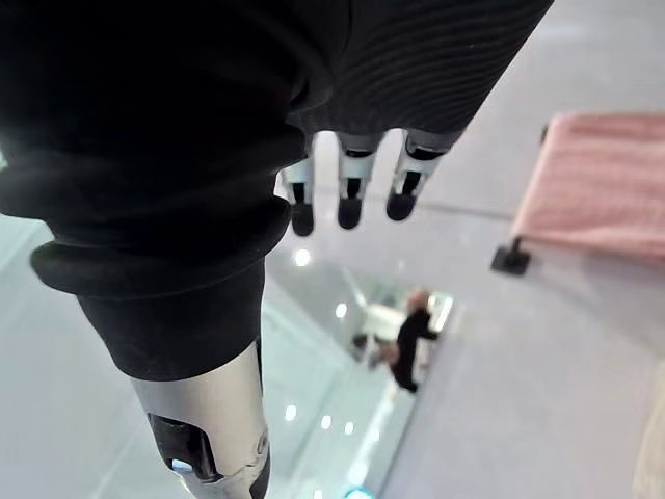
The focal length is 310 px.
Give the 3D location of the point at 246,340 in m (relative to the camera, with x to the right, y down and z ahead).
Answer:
(-0.019, 0.019, 0.075)

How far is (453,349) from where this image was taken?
0.51 metres

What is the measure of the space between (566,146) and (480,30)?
1.994 feet

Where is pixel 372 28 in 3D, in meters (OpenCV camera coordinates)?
(0.010, -0.052, 0.069)

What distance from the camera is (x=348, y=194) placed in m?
0.18

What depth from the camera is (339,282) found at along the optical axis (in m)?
0.66

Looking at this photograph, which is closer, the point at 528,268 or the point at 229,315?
the point at 229,315

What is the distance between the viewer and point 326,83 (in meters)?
0.07

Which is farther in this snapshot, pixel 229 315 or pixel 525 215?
pixel 525 215

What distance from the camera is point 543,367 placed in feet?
1.50

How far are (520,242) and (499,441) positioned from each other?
1.047 ft

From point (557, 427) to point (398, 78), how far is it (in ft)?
1.72

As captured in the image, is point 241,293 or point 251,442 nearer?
point 241,293

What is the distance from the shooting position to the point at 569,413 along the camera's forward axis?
422 mm

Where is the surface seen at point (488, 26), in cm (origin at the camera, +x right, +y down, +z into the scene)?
(3.8, -5.4, 7.1)

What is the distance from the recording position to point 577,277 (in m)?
0.49

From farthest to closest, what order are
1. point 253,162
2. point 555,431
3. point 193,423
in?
1. point 555,431
2. point 193,423
3. point 253,162

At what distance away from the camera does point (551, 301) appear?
493 mm

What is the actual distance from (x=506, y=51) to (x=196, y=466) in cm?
13.8

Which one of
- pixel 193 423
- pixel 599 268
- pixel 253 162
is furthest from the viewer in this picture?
pixel 599 268

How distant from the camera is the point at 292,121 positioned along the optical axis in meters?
0.07

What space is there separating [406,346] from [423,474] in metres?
0.19
